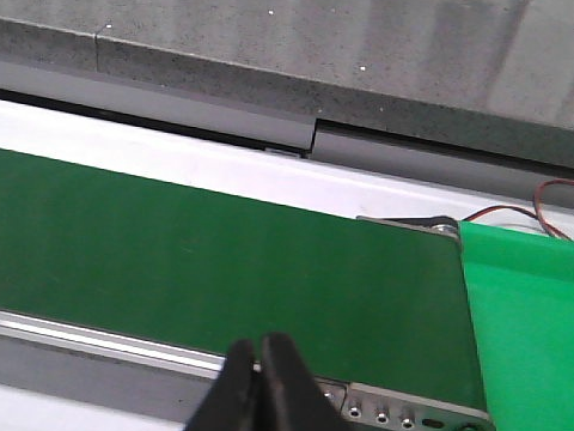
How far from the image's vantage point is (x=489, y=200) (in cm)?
61.9

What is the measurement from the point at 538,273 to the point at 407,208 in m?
0.13

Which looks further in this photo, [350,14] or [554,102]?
[350,14]

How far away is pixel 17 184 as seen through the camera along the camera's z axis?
40.9 cm

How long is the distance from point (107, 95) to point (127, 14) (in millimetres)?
90

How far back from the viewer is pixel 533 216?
1.928 ft

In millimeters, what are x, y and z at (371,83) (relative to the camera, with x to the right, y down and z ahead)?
(82, -129, 584)

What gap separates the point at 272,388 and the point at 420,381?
0.862ft

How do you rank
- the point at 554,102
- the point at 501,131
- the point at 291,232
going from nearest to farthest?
the point at 291,232 → the point at 501,131 → the point at 554,102

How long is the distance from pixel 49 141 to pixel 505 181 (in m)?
0.47

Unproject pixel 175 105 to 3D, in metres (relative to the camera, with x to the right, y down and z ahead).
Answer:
(-0.117, -0.115, 0.613)

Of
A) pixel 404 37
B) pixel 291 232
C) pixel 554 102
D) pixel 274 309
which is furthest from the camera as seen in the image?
pixel 404 37

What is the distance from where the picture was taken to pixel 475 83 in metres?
0.62

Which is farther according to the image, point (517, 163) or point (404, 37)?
point (404, 37)

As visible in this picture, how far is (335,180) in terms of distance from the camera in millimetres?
609

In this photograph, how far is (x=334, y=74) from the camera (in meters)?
0.59

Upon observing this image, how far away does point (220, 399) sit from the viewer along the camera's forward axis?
0.284ft

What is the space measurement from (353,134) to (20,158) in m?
0.33

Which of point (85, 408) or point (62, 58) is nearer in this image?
point (85, 408)

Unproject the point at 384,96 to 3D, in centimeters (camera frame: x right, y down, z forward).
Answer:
(9.2, -11.3, 56.9)

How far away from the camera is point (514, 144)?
22.88 inches

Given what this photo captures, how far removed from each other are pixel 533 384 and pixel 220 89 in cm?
37.6

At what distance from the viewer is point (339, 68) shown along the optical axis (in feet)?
1.96
